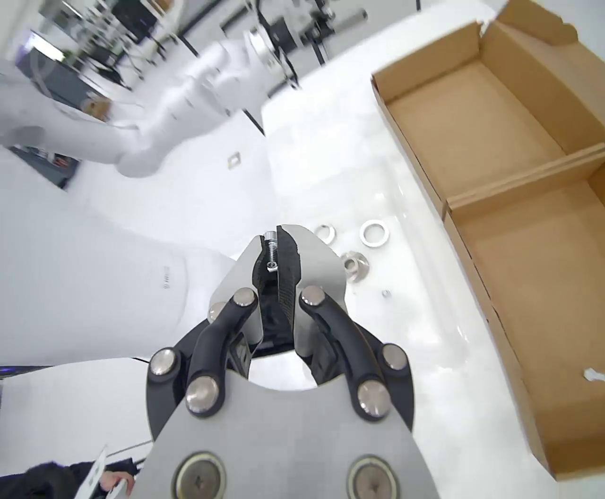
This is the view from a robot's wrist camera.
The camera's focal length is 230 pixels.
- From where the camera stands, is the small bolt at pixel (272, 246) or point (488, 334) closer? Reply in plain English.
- Of the two, the small bolt at pixel (272, 246) and point (488, 334), the one nearest the camera is the small bolt at pixel (272, 246).
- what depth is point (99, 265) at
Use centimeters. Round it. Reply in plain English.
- In this image, the depth of point (99, 265) is roughly 31 cm.
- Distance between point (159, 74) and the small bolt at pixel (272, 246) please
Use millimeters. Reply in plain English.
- The distance separating point (159, 74) and the small bolt at pixel (272, 246) is roughly 4095 mm.
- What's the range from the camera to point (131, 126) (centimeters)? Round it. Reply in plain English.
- From where the picture was taken, point (131, 126) is about 46 cm away.
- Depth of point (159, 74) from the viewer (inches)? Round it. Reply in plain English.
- Measured from the camera, point (159, 74) is 118 in away.
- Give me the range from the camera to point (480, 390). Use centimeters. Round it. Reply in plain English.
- The z-distance from the camera to point (480, 390) is 28 cm.
